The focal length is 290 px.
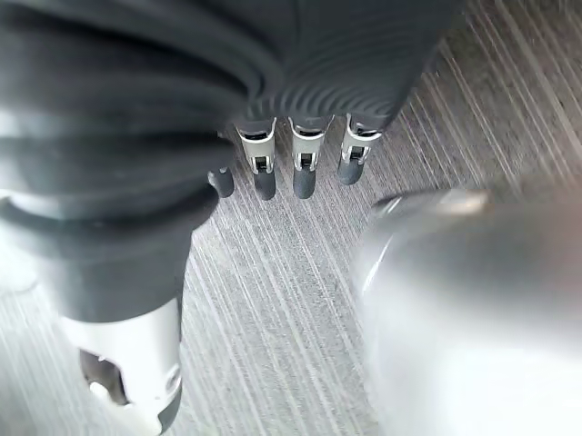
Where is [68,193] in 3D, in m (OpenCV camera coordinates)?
(-0.031, -0.006, 0.042)

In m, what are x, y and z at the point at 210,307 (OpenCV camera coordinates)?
(-0.104, 0.117, 0.447)

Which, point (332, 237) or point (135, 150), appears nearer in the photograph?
point (135, 150)

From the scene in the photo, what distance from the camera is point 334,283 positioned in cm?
42.0

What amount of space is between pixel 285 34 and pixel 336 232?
362mm

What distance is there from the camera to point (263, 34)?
0.182 feet

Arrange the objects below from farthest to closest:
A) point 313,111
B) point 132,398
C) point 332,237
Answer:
1. point 332,237
2. point 313,111
3. point 132,398

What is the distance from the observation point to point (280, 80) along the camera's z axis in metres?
0.076

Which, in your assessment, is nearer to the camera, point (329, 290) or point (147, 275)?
point (147, 275)

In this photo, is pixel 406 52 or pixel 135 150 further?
pixel 406 52

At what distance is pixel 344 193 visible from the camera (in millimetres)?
401

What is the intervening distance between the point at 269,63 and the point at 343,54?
0.020m

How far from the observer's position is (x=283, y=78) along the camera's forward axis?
76 mm

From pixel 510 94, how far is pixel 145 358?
0.502 m

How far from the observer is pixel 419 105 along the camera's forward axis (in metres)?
0.382

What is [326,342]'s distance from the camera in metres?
0.432

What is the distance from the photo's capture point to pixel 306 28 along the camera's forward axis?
0.063 m

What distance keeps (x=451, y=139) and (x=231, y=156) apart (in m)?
0.409

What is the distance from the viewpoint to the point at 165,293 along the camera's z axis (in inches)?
2.47

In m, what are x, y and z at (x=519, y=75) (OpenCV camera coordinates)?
(0.318, -0.206, 0.371)

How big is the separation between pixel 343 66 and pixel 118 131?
6.0cm

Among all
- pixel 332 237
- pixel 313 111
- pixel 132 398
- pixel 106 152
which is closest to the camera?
pixel 106 152
